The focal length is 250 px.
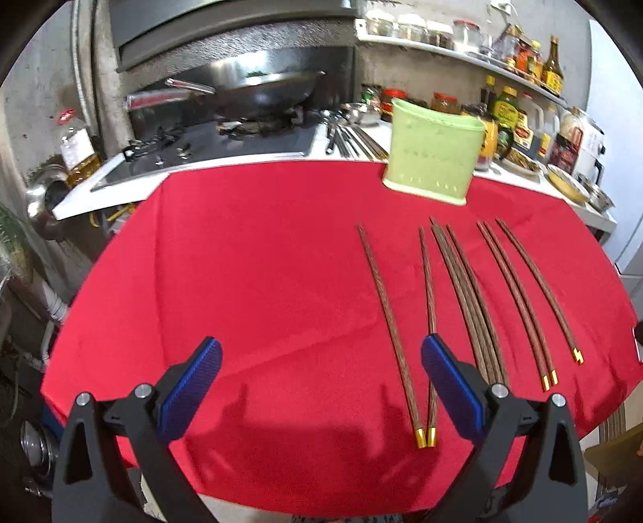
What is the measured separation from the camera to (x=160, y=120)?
714mm

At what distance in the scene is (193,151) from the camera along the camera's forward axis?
520 millimetres

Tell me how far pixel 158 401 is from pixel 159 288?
0.742ft

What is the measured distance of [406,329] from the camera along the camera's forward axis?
0.682 ft

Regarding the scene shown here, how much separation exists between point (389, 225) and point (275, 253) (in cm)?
14.6

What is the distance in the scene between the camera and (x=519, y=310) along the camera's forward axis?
21.0 centimetres

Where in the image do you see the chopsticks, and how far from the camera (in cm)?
(461,297), 22.2 cm

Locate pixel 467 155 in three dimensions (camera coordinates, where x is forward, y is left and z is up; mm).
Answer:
(281, -211, 166)

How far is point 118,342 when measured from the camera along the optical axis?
0.634ft

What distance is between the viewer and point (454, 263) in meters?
0.253

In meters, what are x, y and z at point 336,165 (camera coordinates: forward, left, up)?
(0.421, -0.029, 0.192)

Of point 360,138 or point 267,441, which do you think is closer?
point 267,441

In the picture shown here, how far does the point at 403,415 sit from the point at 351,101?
2.831ft

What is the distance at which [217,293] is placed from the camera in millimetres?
237

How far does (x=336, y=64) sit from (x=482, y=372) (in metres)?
0.866

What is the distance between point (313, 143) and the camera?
1.701ft

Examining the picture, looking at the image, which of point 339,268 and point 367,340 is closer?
point 367,340

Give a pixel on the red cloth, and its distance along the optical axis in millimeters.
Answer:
(249, 281), 247 millimeters

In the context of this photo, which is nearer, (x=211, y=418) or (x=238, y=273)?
(x=211, y=418)
